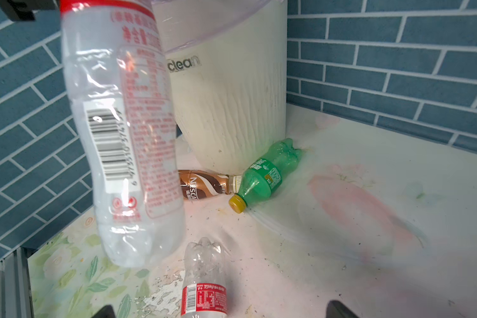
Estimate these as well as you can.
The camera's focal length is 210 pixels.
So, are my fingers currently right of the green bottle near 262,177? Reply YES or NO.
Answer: NO
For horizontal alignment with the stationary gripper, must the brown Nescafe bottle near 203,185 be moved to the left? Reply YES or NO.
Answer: NO
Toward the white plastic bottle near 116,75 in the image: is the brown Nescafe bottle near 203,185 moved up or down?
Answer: Up
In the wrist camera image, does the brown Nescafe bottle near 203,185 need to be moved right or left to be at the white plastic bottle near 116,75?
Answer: Left
